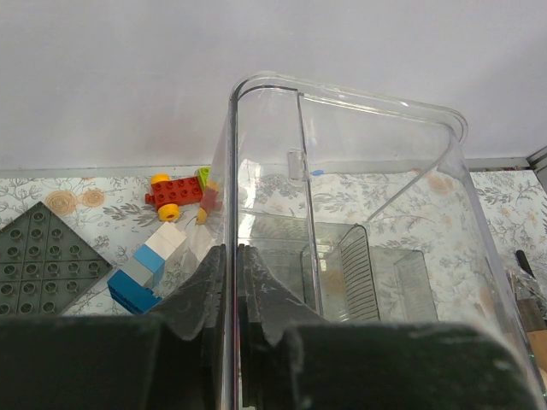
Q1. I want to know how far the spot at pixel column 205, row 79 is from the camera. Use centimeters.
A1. About 40.4 cm from the camera.

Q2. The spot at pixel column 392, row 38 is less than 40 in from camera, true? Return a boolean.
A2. True

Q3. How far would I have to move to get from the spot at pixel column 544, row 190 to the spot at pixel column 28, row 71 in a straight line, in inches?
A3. Somewhere around 37.1 in.

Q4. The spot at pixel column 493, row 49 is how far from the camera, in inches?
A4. That's 18.7 in.

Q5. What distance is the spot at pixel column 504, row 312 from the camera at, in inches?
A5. Maybe 9.0 in.

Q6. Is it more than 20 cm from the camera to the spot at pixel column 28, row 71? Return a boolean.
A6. True

